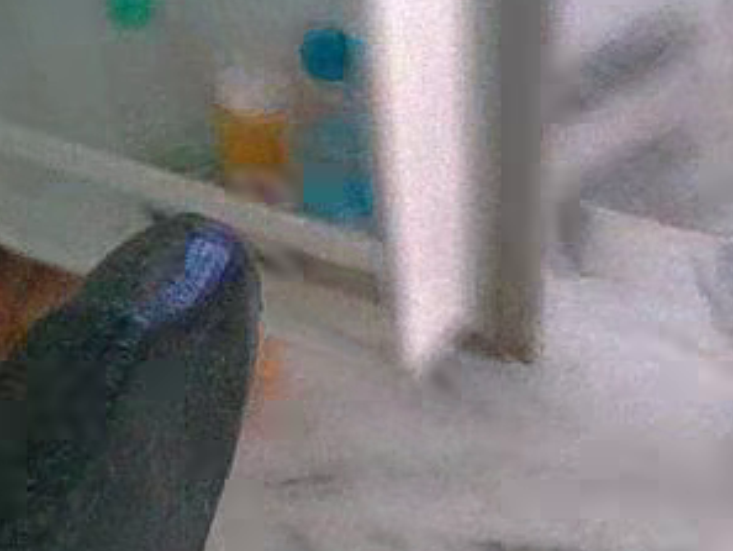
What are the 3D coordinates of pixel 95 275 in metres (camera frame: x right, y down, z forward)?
(-0.023, 0.000, 0.089)

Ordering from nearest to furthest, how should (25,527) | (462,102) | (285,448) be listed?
(25,527) → (462,102) → (285,448)

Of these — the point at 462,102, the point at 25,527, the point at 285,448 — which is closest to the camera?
the point at 25,527

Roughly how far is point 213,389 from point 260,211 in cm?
50.3

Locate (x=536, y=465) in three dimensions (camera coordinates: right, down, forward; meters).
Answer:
(0.158, 0.176, 0.912)

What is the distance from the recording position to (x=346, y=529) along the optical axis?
0.887 metres

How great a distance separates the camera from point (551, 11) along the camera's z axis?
487 mm

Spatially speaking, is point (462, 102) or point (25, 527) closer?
point (25, 527)

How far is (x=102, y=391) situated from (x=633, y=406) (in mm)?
922

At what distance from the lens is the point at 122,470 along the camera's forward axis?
72mm

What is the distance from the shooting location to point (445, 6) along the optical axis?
0.473m

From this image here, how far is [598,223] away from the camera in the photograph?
110.2cm

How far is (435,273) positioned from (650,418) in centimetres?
44.8

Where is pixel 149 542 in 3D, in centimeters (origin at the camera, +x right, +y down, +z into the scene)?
(-1.6, 2.0, 7.8)

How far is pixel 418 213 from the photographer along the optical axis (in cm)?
53.5

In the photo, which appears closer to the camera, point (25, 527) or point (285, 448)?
point (25, 527)

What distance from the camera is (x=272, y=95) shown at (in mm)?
557

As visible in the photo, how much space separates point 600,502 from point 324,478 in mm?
251

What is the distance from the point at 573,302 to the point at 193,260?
0.966m

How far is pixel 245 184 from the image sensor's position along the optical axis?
592 mm

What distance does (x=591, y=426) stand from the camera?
93.3cm

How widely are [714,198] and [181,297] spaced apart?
111.8cm
